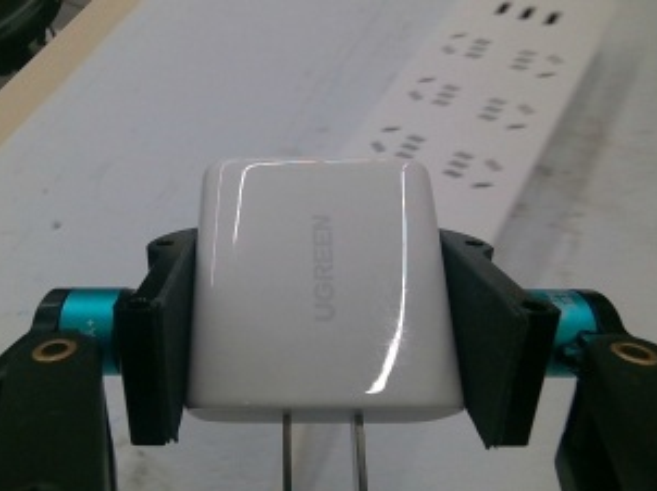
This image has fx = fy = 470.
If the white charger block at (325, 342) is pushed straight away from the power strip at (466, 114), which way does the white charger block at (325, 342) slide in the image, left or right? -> left
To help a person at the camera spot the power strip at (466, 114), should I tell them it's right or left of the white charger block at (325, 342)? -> right
